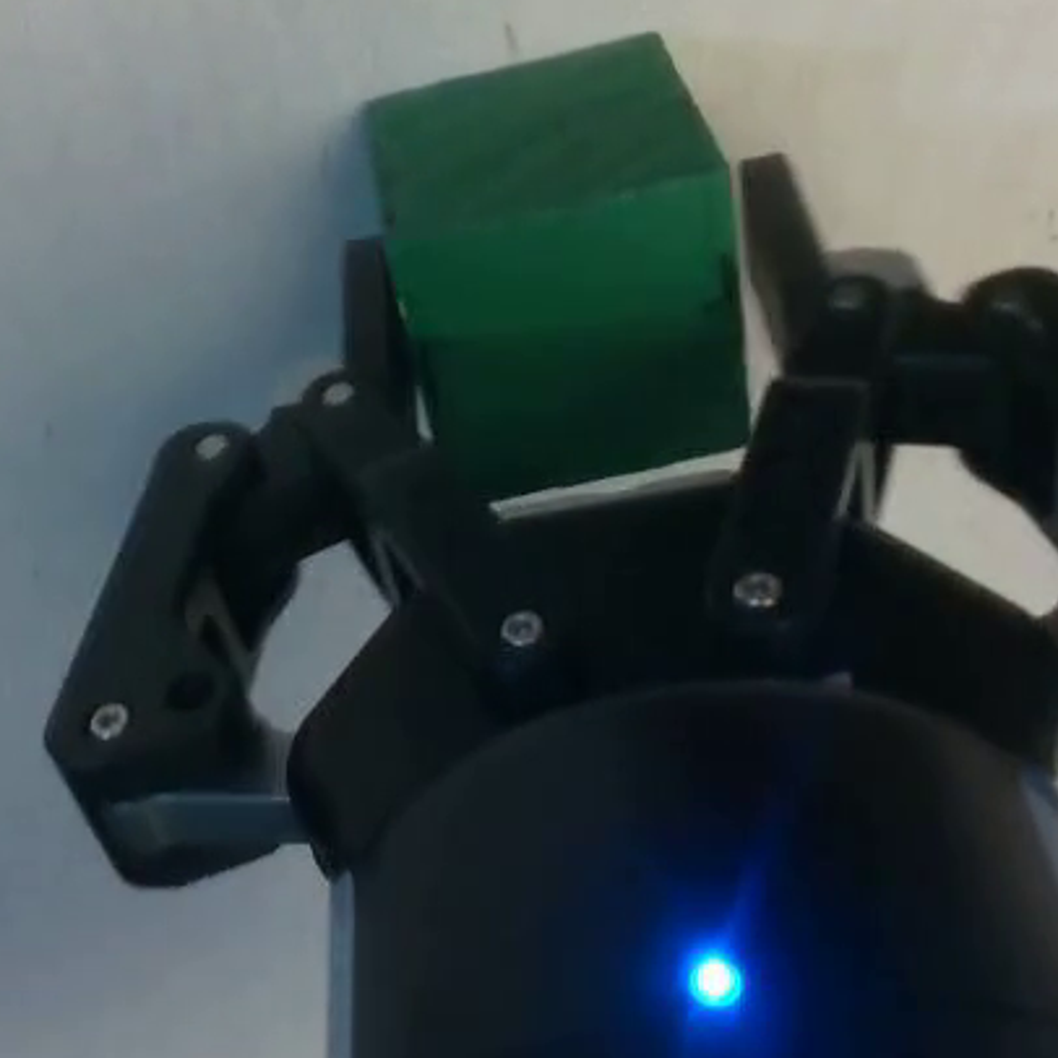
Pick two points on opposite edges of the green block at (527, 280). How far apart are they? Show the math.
Actual size: about 4.8 cm
Edge pixels: (399, 311), (736, 231)
Size in pixels = sqrt((736 - 399)^2 + (311 - 231)^2) = 346 px
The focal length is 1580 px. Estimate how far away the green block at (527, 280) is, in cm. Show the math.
Depth = focal length * actual size / size in pixels = 1580 * 4.8 / 346 = 21.9 cm
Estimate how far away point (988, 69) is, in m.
0.263
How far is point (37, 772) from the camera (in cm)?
35.5
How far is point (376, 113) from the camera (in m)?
0.257
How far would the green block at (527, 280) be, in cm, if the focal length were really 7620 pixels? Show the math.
Depth = focal length * actual size / size in pixels = 7620 * 4.8 / 346 = 105.7 cm
